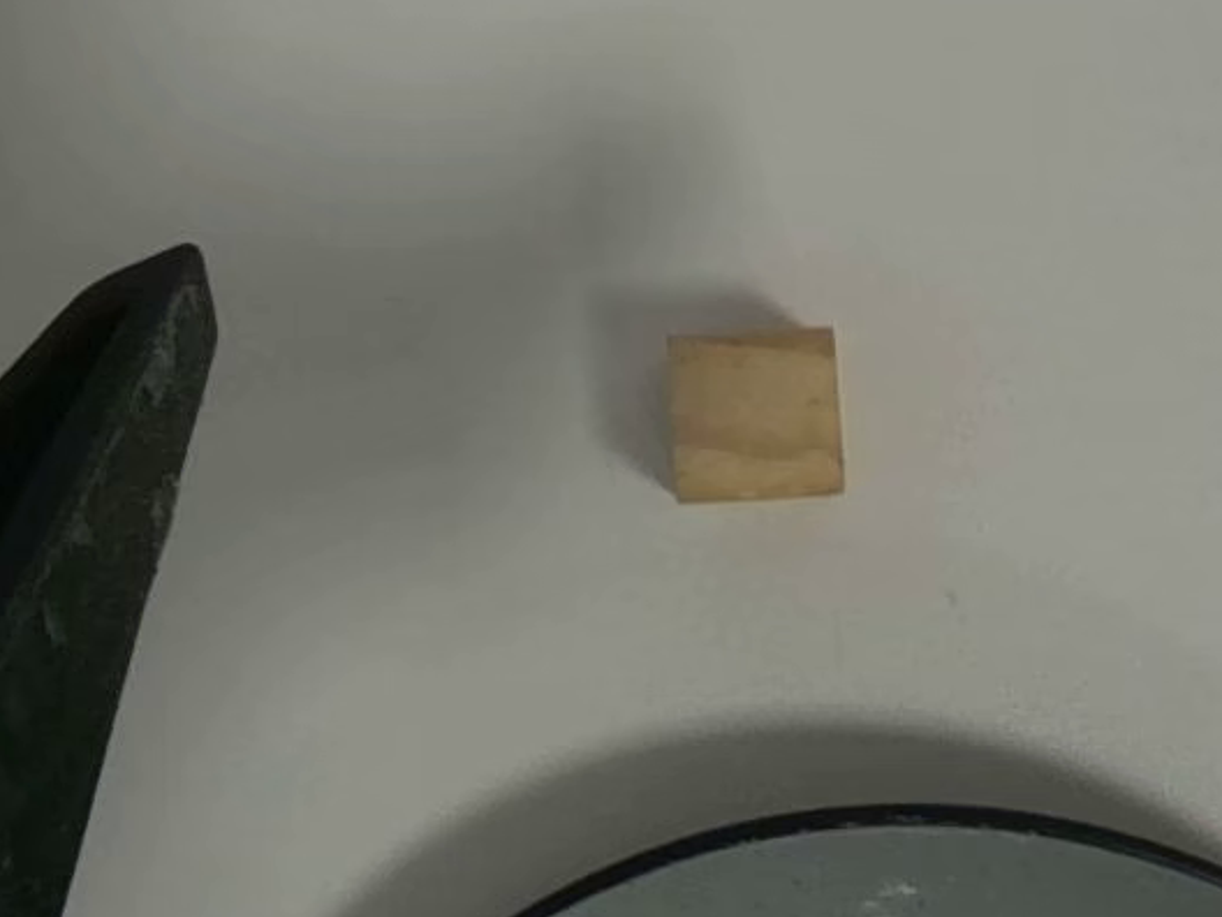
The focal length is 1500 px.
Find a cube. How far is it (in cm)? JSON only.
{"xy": [757, 415], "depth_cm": 22.9}
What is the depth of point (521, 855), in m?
0.248
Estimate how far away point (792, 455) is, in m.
0.228
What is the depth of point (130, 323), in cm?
10.7
